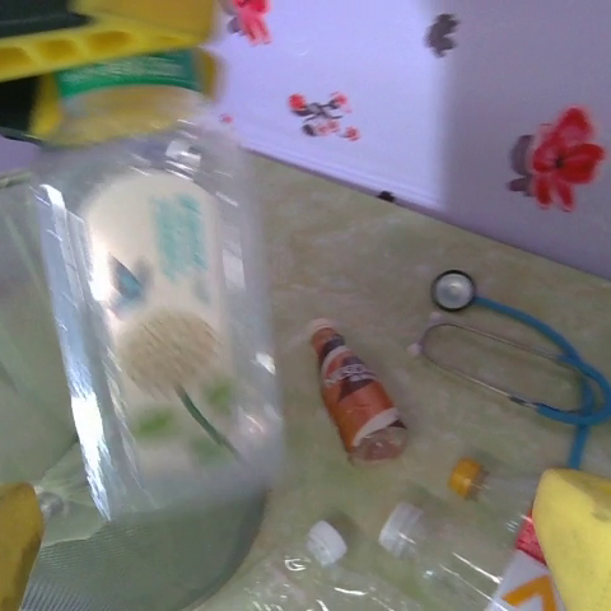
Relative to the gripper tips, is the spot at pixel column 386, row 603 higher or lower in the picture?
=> Lower
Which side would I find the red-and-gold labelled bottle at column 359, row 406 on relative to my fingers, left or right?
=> Right
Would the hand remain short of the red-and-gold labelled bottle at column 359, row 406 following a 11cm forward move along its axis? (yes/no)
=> Yes
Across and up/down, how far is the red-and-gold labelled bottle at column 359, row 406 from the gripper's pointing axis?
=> Right by 6.9cm; down by 18.5cm
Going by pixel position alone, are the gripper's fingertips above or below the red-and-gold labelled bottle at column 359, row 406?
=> Below
